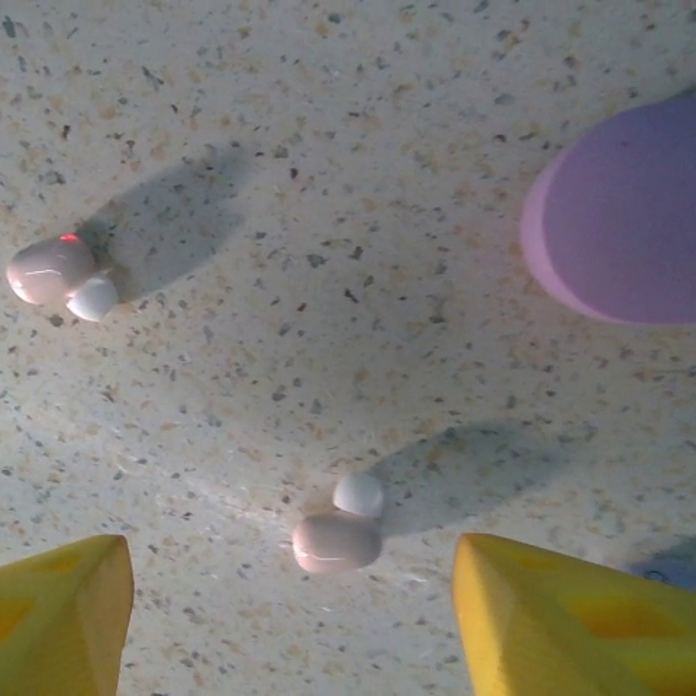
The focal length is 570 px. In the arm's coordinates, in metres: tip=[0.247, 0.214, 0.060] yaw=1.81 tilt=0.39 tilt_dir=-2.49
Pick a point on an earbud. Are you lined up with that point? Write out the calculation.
Earbud: pixel (57, 268)
Where the gripper would land: (323, 470)
Offset right in the image ≈ -0.062 m
Offset up in the image ≈ 0.051 m
Image right, in the arm's axes = (cos(yaw), sin(yaw)) = (cos(1.81), sin(1.81)) = (-0.237, 0.972)
Image up, in the arm's axes = (-sin(yaw), cos(yaw)) = (-0.972, -0.237)
Move = offset right · image right + offset up · image up = -0.062 · (-0.237, 0.972) + 0.051 · (-0.972, -0.237) = (-0.035, -0.072) m
New position = tip + move = (0.247, 0.214) + (-0.035, -0.072) = (0.212, 0.142) m
Length of the move = √((-0.035)² + (-0.072)²) = 0.080 m
Lined up (within 0.02 m)? 0.080 ≥ 0.02, so no
